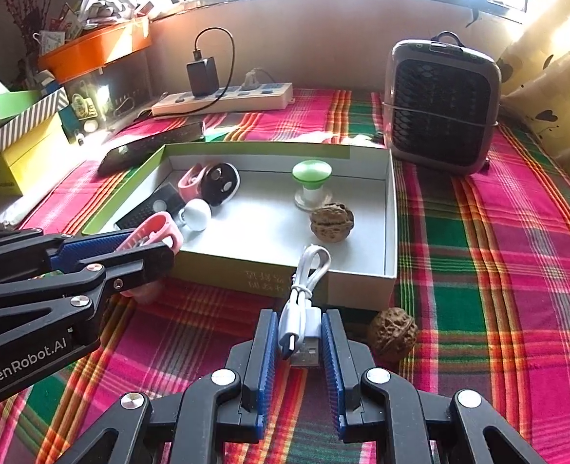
Prompt: Compute the depth of point x=457, y=227 in camera coordinates. No need to be exact.
Response: 22 cm

Prompt: Range to point x=515, y=208? No need to be exact.
Response: 23 cm

Prompt: Which would the camera see as farther away: point x=250, y=65 or point x=387, y=361?
Response: Point x=250, y=65

Prompt: Tell me how far into the scene point x=155, y=266 sits, measured from the camera. No need to be exact.
Response: 14 cm

Prompt: distance from point x=515, y=208 to point x=457, y=227? No need to be exact.
Response: 9 cm

Prompt: Tell me how far into the scene point x=440, y=52 sits, measured from the camera. No need to be exact.
Response: 21 cm

Prompt: Give the 3D distance separating point x=440, y=52 and point x=131, y=265. No need to be exact.
Response: 29 cm

